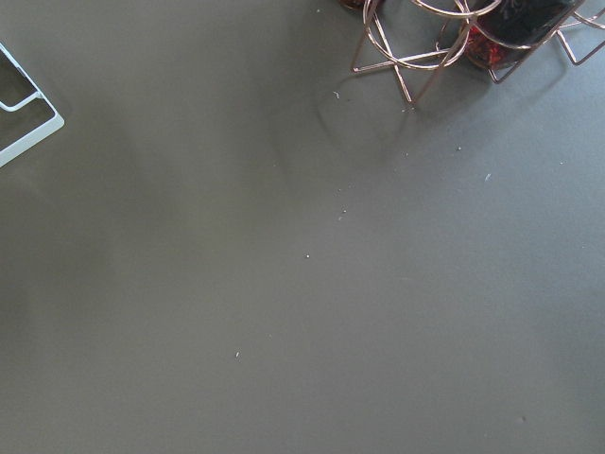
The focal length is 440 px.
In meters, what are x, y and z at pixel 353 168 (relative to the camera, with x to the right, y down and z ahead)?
(0.043, -0.052, 0.377)

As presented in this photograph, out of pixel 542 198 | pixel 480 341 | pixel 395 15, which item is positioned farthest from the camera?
pixel 395 15

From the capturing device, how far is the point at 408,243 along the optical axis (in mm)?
367

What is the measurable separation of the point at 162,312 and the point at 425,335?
0.675 ft

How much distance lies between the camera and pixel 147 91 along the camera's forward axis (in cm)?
37.1

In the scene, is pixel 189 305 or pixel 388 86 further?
pixel 388 86

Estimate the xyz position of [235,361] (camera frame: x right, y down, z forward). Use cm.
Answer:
(-5.0, 9.9, 32.8)

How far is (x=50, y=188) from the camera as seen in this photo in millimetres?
341

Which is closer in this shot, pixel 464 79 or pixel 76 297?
pixel 76 297

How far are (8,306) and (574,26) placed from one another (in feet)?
1.869

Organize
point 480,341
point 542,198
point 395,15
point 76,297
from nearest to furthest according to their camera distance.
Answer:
point 76,297
point 480,341
point 542,198
point 395,15

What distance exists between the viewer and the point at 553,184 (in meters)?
0.398

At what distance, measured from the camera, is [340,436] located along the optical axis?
325 mm

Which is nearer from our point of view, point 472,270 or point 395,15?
point 472,270

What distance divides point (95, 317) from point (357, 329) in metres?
0.198

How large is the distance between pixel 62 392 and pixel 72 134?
197mm

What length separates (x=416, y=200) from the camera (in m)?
0.378

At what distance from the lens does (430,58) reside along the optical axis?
1.356 feet

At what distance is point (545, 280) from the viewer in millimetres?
375

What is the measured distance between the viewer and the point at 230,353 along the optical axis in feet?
1.080

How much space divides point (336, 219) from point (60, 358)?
231 millimetres

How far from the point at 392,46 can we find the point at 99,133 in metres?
0.272

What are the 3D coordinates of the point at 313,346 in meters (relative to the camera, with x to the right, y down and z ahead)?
(0.008, 0.090, 0.338)
